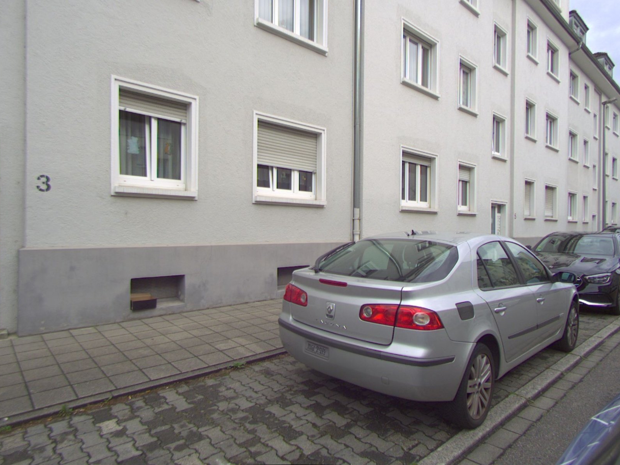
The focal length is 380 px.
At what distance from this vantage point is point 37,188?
4642 mm

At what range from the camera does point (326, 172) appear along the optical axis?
816cm

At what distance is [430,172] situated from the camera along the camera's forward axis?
35.8 feet

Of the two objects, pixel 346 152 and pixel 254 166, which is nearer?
pixel 254 166

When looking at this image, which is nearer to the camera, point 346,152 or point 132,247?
point 132,247

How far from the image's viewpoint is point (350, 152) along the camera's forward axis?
859cm

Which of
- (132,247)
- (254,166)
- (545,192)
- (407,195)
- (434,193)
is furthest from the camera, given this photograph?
(545,192)

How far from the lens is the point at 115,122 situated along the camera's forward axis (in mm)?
5285

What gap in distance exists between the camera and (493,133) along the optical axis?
13.5 metres

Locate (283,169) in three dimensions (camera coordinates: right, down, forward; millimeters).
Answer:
(-533, -1220, 7707)

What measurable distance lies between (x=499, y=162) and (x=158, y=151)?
12.1m

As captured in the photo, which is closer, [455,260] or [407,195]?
[455,260]

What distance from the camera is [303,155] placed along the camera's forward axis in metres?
7.88

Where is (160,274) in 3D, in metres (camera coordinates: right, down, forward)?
(-2.23, 0.60, 5.64)

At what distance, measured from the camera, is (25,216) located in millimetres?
4625

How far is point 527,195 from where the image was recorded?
611 inches

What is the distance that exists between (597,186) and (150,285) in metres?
27.3

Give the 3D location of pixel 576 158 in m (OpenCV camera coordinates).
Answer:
(13.83, -3.70, 20.56)

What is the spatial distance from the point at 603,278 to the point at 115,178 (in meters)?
8.09

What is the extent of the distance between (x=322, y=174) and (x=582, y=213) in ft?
65.2

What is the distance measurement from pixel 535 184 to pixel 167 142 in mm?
15390

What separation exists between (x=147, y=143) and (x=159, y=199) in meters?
0.90

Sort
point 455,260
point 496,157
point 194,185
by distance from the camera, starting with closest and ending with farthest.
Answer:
point 455,260
point 194,185
point 496,157
